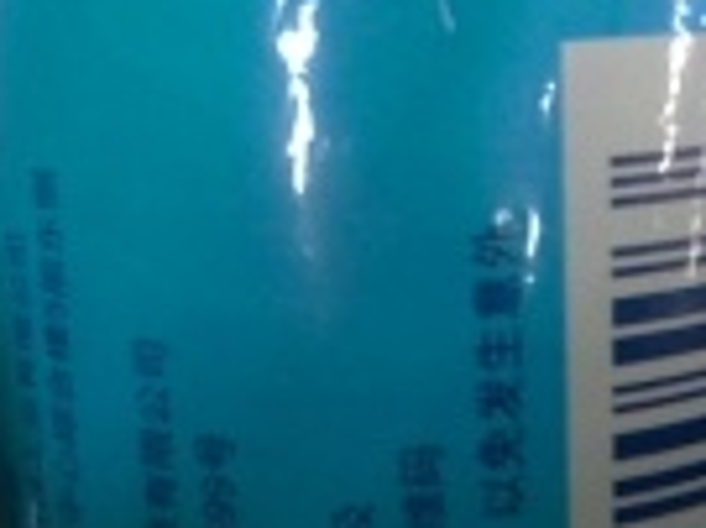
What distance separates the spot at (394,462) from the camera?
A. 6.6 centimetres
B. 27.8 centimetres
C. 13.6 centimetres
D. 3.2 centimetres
A
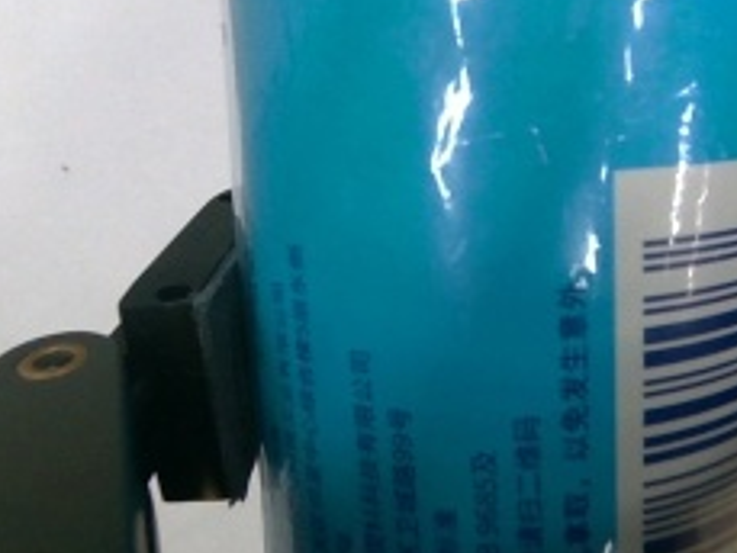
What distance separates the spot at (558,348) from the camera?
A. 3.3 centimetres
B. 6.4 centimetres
B
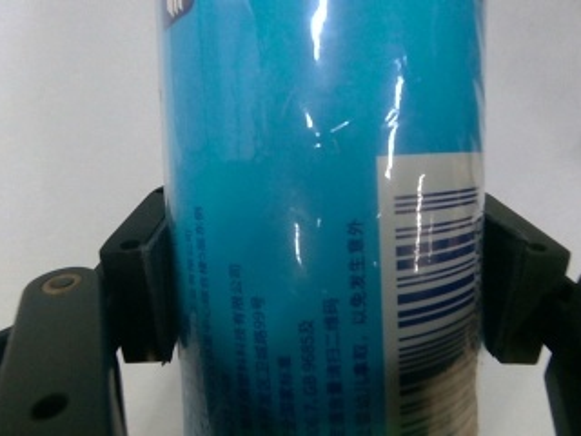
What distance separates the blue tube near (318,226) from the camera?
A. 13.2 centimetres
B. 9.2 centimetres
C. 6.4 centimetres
C
